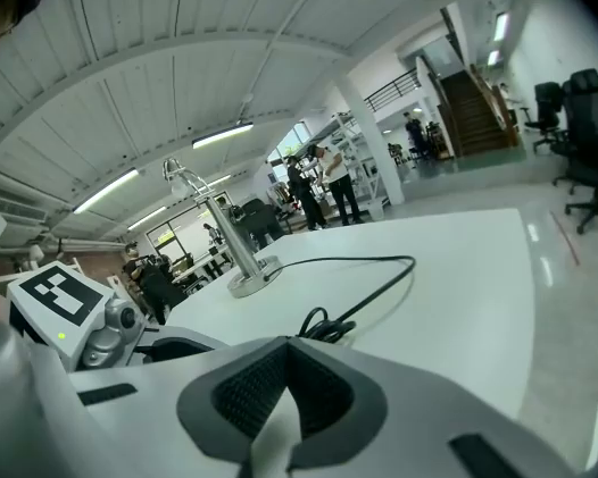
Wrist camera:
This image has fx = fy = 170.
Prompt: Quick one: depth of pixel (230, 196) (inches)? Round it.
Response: Somewhere near 196 inches.

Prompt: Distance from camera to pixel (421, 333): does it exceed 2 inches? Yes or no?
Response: yes

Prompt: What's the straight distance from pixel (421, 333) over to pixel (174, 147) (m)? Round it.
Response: About 3.64 metres.

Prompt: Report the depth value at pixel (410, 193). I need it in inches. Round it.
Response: The camera is 117 inches from pixel (410, 193).

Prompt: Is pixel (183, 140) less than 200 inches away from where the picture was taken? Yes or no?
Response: yes

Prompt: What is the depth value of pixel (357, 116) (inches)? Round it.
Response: That's 105 inches.

